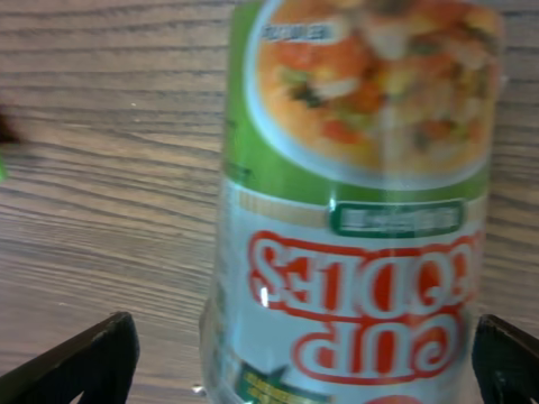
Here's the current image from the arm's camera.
Is the instant noodle cup located at <365, 76> leftward or rightward of the gripper?
Answer: right
how far forward must the claw go to be level with the instant noodle cup located at <365, 76>
Answer in mm.
Answer: approx. 7 millimetres
How far vertically does the instant noodle cup located at <365, 76> sit from the gripper's forward line, in the gripper's own frame? Answer in mm.
Answer: up: 63 millimetres
